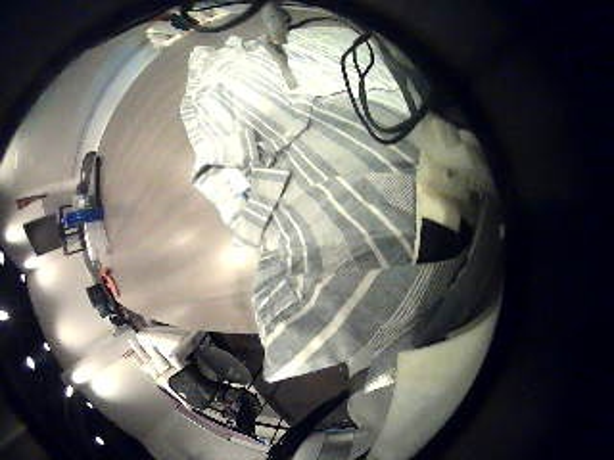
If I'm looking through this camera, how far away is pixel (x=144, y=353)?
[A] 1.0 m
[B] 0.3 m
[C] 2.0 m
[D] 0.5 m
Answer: C
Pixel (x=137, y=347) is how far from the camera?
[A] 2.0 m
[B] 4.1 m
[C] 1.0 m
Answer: A
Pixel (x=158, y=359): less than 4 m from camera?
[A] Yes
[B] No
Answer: A
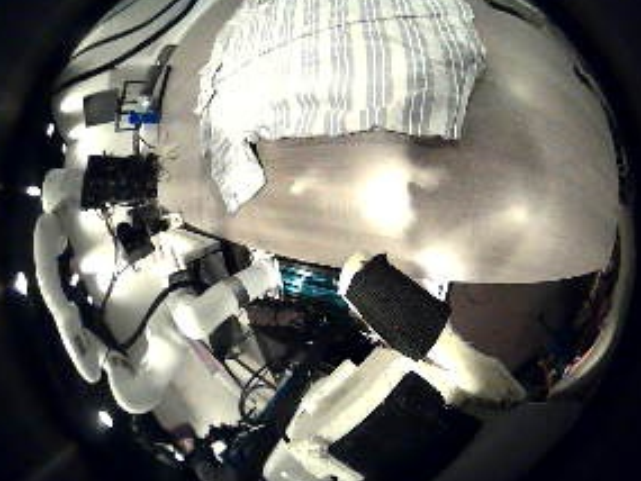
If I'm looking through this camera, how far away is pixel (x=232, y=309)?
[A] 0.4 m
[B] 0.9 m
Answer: A
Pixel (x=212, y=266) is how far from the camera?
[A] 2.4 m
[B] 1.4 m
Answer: B
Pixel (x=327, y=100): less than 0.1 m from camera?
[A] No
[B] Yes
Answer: A
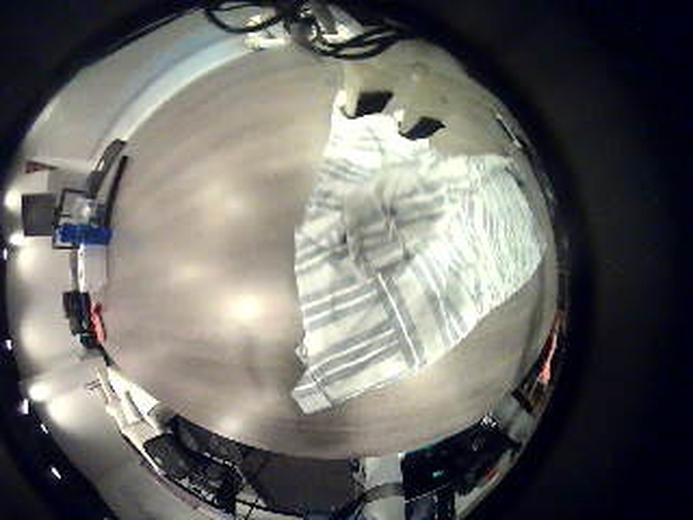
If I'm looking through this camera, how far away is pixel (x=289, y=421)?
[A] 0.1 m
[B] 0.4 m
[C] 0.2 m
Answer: C
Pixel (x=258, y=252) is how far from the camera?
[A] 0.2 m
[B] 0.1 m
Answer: A
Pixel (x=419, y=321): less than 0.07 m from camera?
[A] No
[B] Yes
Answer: A
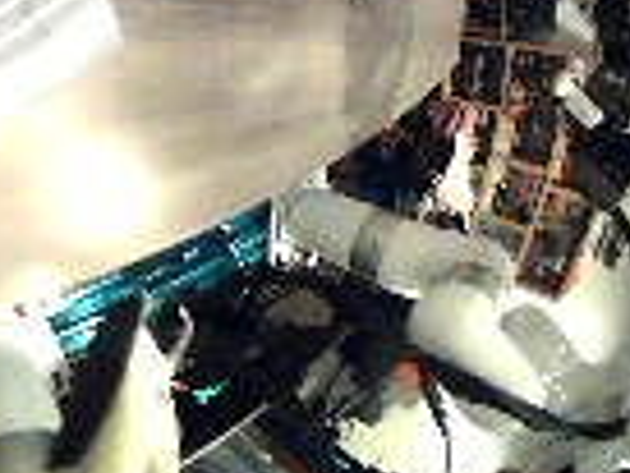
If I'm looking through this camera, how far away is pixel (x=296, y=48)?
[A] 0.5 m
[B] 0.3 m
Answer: B
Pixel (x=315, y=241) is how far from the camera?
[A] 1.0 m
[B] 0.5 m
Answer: B
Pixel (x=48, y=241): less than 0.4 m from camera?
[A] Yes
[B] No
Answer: A
